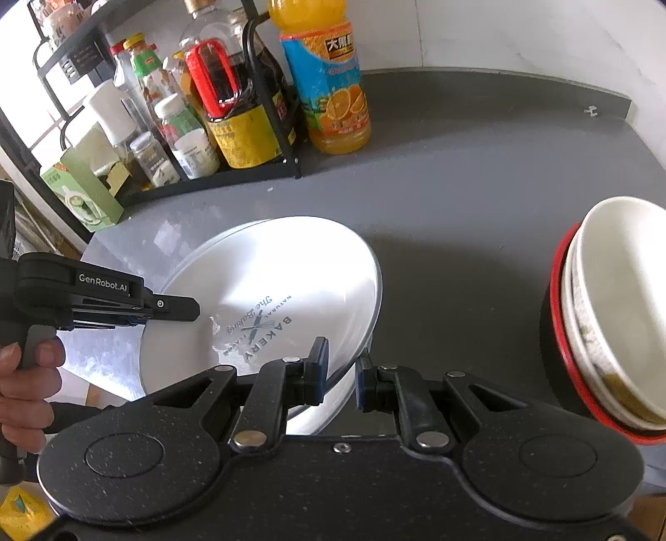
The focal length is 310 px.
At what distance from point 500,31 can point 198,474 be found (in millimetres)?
539

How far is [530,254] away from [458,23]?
34.5 cm

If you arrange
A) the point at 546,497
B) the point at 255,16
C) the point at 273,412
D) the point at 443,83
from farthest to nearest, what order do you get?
the point at 443,83, the point at 255,16, the point at 273,412, the point at 546,497

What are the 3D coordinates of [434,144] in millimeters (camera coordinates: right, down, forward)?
(121, -169, 363)

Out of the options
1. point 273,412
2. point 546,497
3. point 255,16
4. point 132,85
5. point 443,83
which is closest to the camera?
point 546,497

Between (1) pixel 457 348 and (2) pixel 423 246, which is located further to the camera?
(2) pixel 423 246

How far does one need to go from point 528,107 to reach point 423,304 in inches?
14.94

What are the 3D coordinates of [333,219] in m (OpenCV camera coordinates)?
(-0.009, -0.059, 0.327)

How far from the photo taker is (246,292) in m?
0.206

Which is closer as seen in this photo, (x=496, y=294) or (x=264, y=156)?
(x=496, y=294)

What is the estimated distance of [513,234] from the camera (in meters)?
0.278

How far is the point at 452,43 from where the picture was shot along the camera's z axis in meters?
0.344

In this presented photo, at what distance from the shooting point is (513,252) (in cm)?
27.0

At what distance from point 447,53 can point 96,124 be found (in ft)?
1.885

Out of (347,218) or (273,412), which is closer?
(273,412)

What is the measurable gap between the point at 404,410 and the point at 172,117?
0.407 meters

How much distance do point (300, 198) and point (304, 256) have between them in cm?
17.4

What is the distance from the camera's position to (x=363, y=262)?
166mm

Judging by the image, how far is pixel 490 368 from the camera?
223 mm

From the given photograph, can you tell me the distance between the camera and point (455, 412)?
72mm

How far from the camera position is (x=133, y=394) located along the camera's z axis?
248mm

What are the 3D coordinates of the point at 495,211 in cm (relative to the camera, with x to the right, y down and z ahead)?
(16.5, -6.7, 29.7)

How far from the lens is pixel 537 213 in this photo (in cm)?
28.1
